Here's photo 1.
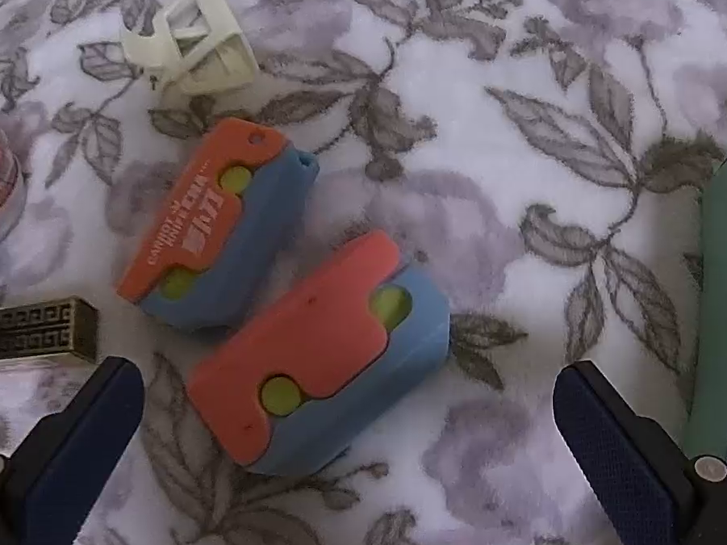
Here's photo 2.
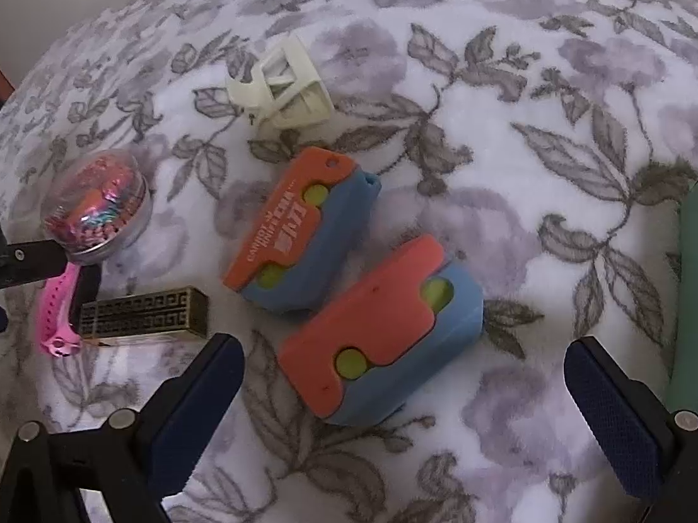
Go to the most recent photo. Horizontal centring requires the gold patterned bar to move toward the right.
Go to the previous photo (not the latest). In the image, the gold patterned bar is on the left.
